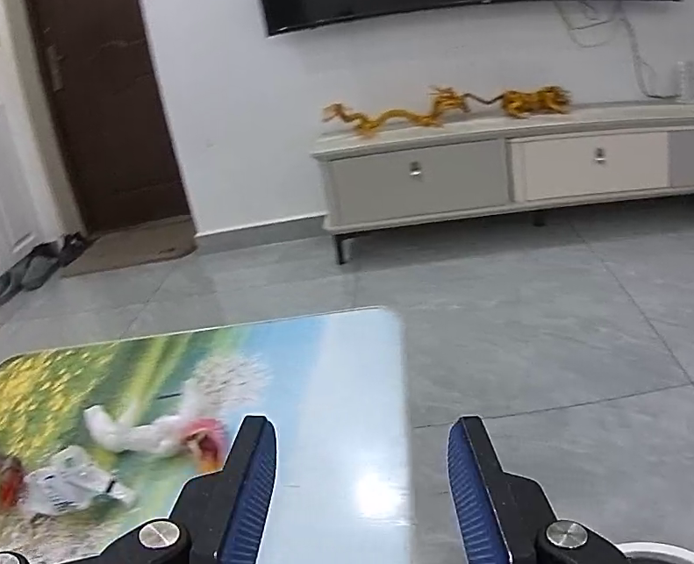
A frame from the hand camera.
From the camera, how far is the spot at <633, 76>, in feet? Tell me briefly.
Answer: Looks like 5.8 feet.
Guess how far the spot at <609, 126> is from the lens. (in feet) Answer in a sentence.
Answer: The spot at <609, 126> sits about 5.3 feet away.
Compare the spot at <393, 510> with the spot at <89, 319>: which one is closer to the camera? Answer in a sentence.
Answer: The closer one is the spot at <393, 510>.
In the actual world, the spot at <31, 270> is how far from the spot at <610, 433>, in feet? Tell me briefly.
Answer: About 8.6 feet, straight-line.
Which is closer to where the photo was taken from, the spot at <31, 270> or the spot at <496, 5>? Tell me briefly.
Answer: Closer: the spot at <496, 5>
distance camera the spot at <610, 433>
(in feet) Answer in a sentence.
Answer: It's 3.1 feet away.
